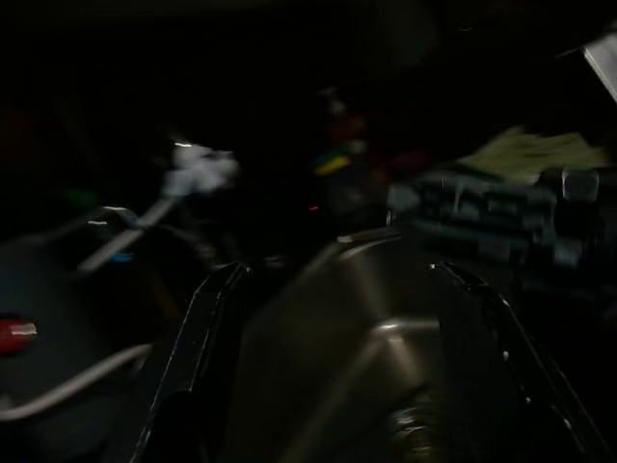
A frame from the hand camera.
is pixel <362, 149> closer than 560 millimetres to the camera
Return a boolean.
False

Which has the lower depth value, pixel <327, 259> or pixel <64, 437>?
Pixel <64, 437>.

For my depth test, please say which of pixel <32, 250> and pixel <336, 304> is the farther object.
Pixel <336, 304>.

depth check: pixel <105, 356> beyond pixel <333, 195>? Return a boolean.
False

